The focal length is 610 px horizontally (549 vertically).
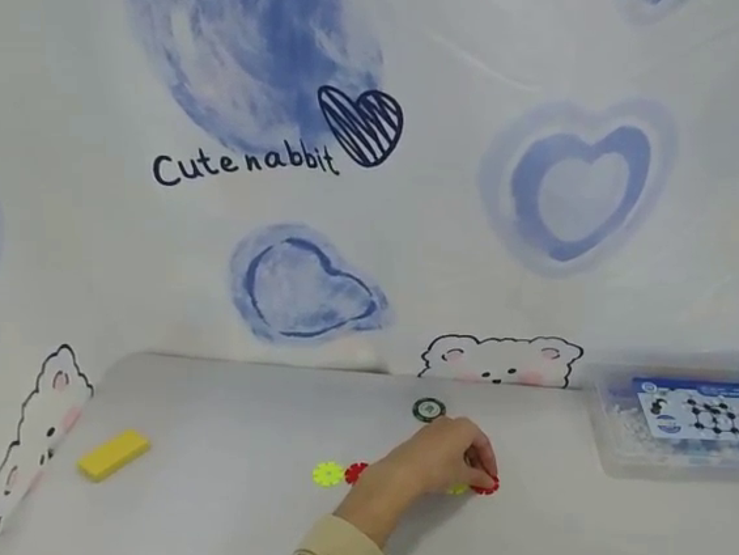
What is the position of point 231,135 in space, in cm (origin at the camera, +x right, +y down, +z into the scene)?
(-11.6, -13.4, 56.9)

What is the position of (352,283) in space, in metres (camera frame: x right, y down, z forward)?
(-0.016, 0.009, 0.675)

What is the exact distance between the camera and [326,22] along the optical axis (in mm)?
446

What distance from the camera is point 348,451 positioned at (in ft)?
2.18

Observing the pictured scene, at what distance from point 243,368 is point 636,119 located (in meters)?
0.55

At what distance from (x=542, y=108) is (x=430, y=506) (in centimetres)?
43.1

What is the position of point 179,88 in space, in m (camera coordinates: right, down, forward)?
(-0.149, -0.167, 0.542)

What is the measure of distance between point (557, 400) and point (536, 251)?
0.29 metres

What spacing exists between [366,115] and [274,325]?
0.33 m

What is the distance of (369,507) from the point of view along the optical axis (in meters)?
0.48

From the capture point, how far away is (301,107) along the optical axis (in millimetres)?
530

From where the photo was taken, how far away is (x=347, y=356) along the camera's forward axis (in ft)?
2.49

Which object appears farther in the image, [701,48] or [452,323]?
[452,323]

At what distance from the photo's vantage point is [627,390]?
68.0 cm

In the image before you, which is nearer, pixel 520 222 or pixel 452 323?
pixel 520 222

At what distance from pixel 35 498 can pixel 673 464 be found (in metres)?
0.65

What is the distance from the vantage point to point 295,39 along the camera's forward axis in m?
0.48

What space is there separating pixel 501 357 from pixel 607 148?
0.32 m

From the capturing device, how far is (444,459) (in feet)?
1.76

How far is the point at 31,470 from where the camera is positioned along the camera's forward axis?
2.026 feet
